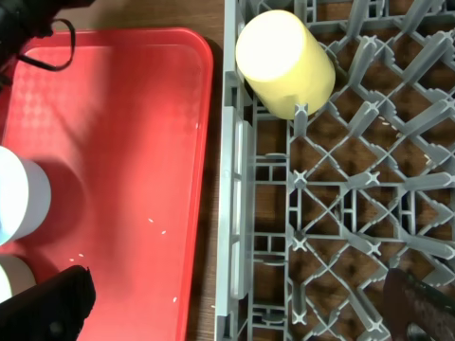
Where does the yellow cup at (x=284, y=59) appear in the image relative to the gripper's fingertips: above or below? above
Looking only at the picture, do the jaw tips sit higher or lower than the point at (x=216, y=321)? higher
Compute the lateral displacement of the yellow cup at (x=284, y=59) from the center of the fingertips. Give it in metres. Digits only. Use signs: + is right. 0.036
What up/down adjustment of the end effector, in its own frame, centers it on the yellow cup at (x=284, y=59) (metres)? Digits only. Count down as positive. -0.051
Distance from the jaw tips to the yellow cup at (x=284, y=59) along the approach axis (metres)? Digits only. 0.175
